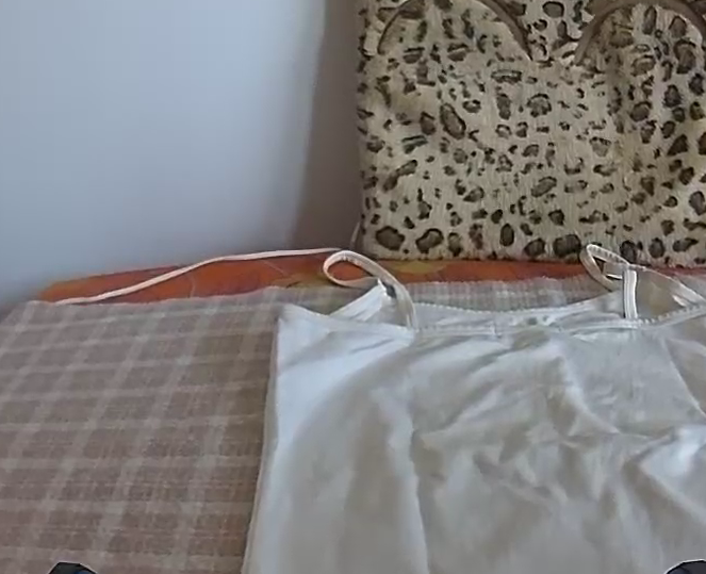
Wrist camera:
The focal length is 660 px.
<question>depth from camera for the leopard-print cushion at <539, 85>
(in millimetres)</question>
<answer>574</answer>
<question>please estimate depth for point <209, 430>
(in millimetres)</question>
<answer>402</answer>
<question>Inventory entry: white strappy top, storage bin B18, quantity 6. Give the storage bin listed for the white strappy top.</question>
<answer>The white strappy top is listed in storage bin B18.</answer>
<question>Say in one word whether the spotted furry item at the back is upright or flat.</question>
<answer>Upright</answer>
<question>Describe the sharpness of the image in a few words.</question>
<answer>Slightly soft and blurry.</answer>
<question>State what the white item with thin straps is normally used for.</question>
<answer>It is normally worn on the upper body as a top or an undergarment.</answer>
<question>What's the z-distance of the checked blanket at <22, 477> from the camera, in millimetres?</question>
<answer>370</answer>
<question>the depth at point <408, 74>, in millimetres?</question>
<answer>573</answer>
